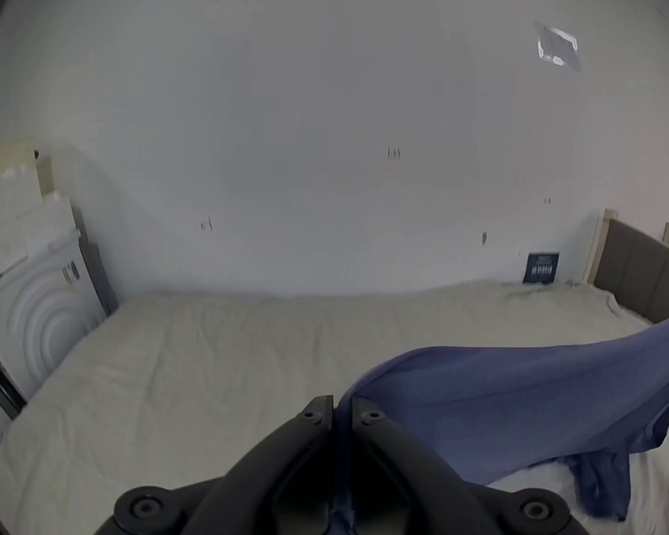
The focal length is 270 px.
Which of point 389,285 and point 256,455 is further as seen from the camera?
point 389,285

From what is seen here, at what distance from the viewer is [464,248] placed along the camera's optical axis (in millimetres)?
888

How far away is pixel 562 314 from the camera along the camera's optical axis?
672 mm

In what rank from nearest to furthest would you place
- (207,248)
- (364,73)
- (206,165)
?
(364,73) < (206,165) < (207,248)

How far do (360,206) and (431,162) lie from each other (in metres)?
0.268

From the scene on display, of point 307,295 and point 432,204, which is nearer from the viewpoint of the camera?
point 432,204

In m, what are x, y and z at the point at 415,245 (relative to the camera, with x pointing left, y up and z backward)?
(-0.273, 0.075, -0.890)

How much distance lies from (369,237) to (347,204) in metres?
0.131

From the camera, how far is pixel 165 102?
706 millimetres

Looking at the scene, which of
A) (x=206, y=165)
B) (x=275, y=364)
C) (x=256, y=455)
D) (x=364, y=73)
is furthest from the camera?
(x=206, y=165)

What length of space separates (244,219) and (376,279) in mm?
498

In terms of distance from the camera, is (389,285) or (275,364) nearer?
(275,364)

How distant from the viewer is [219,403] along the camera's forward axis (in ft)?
1.627

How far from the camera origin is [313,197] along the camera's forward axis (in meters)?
0.840

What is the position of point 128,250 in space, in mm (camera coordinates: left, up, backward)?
(872, 84, -940)

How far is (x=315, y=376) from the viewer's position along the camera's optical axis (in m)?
0.569

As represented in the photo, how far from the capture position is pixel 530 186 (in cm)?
78.0

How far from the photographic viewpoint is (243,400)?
50.5 centimetres

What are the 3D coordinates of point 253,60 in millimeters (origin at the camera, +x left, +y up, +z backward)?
(253, 640, -660)

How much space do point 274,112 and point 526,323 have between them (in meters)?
0.984

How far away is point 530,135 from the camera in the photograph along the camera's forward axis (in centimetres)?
70.5

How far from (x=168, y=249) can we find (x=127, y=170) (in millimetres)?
359

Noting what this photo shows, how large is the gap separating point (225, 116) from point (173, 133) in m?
0.203
